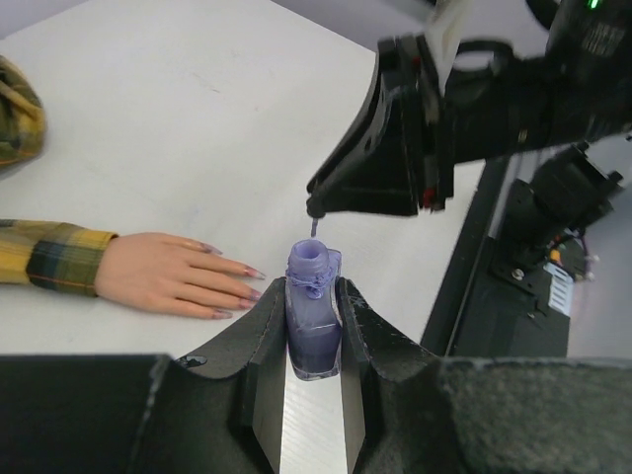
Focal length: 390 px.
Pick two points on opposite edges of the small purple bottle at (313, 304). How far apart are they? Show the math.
Real size ≈ 4.7 cm
Endpoints: (313, 239), (313, 379)
Size in pixels = 379 - 239 = 140 px
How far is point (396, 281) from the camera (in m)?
0.471
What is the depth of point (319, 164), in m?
0.545
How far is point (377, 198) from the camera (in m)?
0.278
